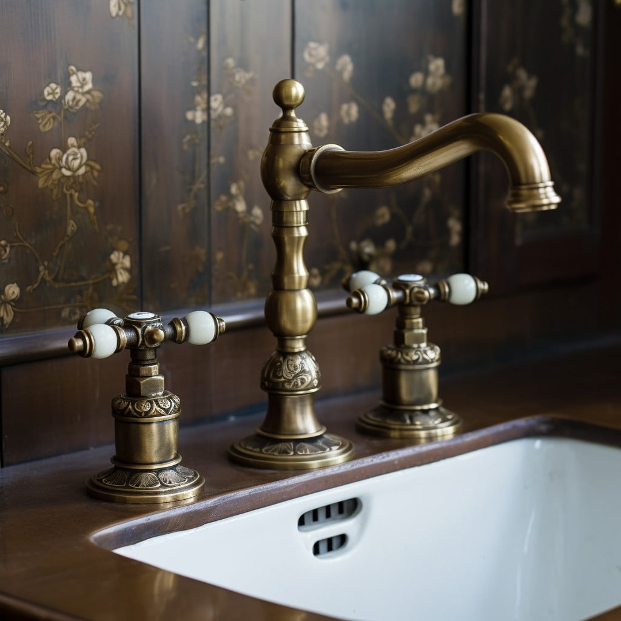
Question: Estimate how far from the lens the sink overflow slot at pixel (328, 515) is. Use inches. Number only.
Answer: 33.1

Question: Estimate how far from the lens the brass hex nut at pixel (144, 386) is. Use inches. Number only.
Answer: 30.4

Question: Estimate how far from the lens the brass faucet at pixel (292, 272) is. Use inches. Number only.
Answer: 32.6

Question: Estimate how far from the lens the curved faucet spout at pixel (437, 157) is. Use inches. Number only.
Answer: 30.6

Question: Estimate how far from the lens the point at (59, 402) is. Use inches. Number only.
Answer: 33.2

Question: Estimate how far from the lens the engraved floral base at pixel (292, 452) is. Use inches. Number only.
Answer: 32.6

